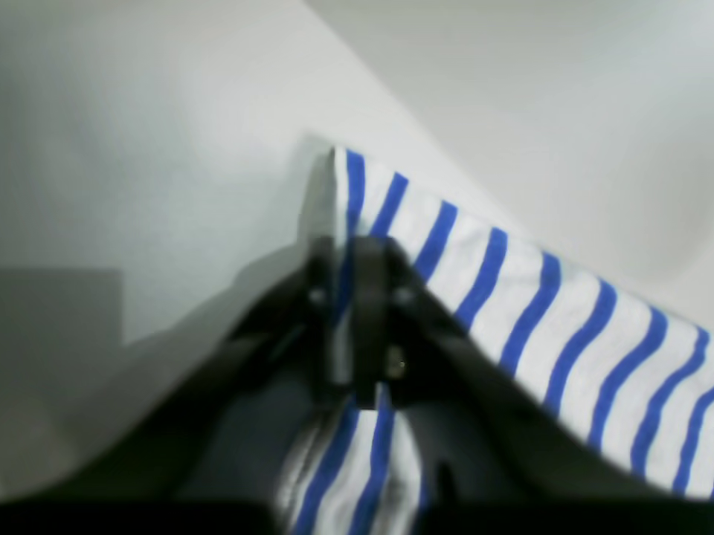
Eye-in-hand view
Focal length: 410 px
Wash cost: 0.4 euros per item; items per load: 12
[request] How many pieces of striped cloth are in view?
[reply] Just one
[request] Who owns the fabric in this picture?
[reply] I can't tell from the photo who owns it.
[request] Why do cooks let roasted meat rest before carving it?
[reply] Resting lets the juices settle back into the meat, so less runs out when it is cut.
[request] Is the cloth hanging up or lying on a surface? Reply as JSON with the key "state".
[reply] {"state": "lying on a surface"}
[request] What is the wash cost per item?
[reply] 0.4 euros
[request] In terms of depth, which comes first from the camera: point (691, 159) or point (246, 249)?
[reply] point (246, 249)
